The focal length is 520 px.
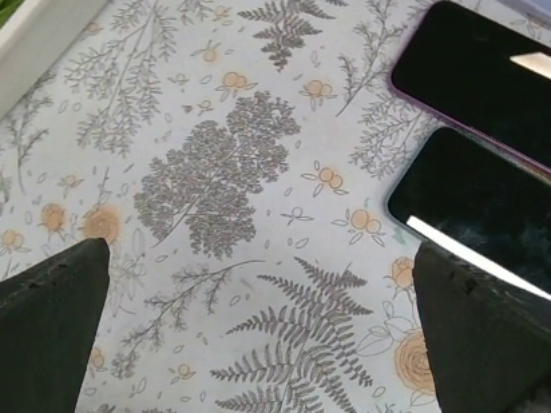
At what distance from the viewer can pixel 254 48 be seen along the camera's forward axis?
0.365m

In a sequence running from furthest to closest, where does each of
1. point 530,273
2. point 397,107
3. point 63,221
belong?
point 63,221, point 397,107, point 530,273

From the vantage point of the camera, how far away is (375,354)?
33.9 cm

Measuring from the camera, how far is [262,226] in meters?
0.355

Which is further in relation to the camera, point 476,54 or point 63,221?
point 63,221

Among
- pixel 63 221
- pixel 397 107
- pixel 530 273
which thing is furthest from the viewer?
pixel 63 221

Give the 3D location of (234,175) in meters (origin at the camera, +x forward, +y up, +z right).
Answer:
(0.361, 0.021, -0.028)

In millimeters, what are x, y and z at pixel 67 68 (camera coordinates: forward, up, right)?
(386, 104, -158)

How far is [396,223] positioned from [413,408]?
0.380 ft

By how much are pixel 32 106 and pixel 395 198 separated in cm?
27.6

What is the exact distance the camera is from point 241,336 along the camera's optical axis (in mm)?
352

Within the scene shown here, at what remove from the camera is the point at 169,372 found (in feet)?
1.176

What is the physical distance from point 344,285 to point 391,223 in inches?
1.98

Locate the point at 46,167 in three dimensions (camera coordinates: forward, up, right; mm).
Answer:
(383, 29, -171)

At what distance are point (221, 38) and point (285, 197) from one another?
124 millimetres

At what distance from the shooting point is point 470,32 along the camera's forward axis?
335mm

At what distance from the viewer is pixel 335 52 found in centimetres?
35.6

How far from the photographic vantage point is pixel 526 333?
0.282 feet

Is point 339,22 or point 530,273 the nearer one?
point 530,273

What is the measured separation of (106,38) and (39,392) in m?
0.333

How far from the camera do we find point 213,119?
366 millimetres

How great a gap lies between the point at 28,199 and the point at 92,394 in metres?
0.149
